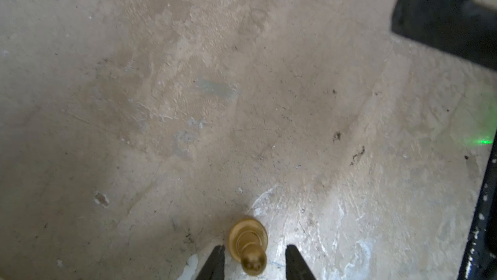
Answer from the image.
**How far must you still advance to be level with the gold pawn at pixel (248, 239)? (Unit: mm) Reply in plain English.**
Only counting the approach direction, the gold pawn at pixel (248, 239) is forward of the fingertip plane by 16 millimetres.

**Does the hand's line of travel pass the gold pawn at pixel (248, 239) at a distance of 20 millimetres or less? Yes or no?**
Yes.

